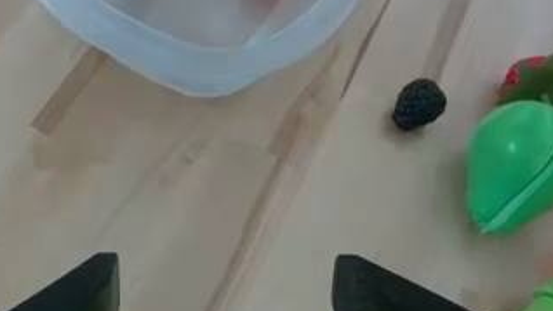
- Which is nearer to us in this shot, pixel (529, 66) or pixel (143, 205)?
- pixel (143, 205)
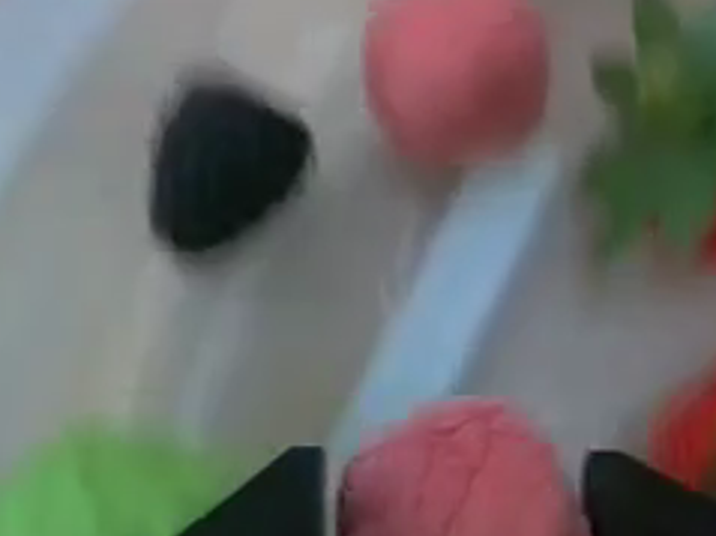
- Which is nearer to us in this shot, the pink ball at pixel (456, 519) or pixel (223, 405)?
- the pink ball at pixel (456, 519)
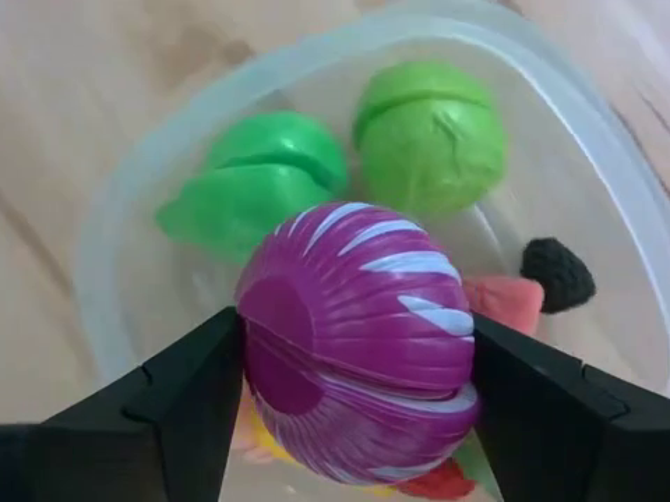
- Which is nearer to us in this shot, the tupperware at pixel (123, 222) or pixel (397, 170)?
- pixel (397, 170)
